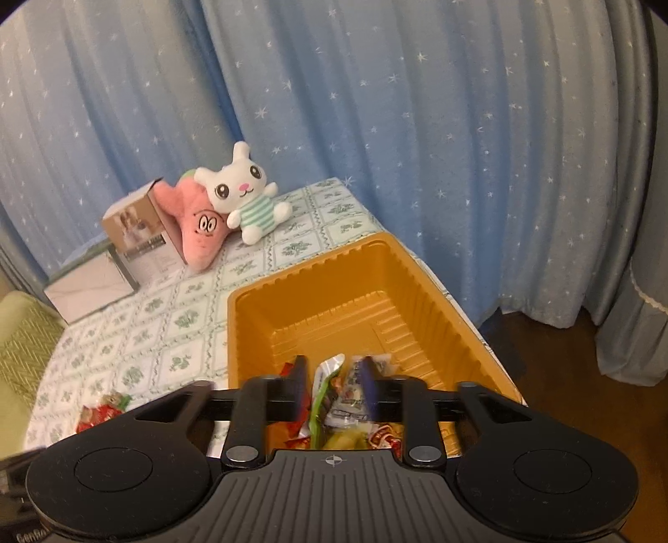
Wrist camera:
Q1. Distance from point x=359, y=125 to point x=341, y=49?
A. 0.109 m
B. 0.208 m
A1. B

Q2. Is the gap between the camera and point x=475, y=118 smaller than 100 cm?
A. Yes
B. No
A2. A

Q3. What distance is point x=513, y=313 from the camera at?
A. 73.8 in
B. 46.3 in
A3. B

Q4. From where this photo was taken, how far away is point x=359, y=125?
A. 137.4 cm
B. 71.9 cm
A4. B

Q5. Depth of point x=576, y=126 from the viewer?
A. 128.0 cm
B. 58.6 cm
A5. B

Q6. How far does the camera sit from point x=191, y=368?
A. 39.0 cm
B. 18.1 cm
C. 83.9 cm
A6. A

